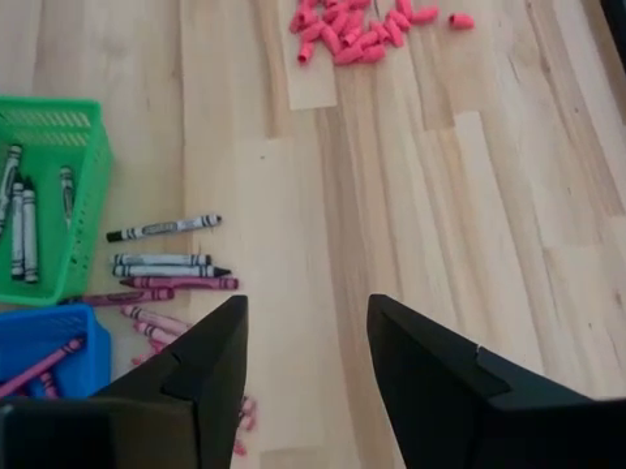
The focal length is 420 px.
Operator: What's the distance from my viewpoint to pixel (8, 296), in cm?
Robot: It's roughly 25.5 cm from the lens.
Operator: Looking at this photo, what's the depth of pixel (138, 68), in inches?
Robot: Around 14.6 in.
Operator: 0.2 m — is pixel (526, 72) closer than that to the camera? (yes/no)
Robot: No
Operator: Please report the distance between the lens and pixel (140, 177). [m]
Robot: It's 0.342 m away.
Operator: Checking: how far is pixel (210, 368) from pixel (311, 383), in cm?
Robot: It's about 25.6 cm.
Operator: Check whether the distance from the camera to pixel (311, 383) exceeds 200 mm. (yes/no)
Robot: Yes
